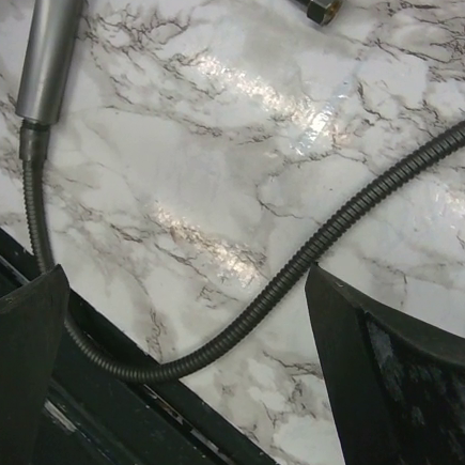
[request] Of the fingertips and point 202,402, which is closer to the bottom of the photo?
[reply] point 202,402
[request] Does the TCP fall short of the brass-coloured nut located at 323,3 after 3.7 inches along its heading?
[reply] yes
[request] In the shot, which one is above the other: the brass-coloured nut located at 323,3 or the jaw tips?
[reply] the brass-coloured nut located at 323,3
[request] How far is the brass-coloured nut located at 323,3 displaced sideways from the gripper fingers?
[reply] right 8.0 centimetres
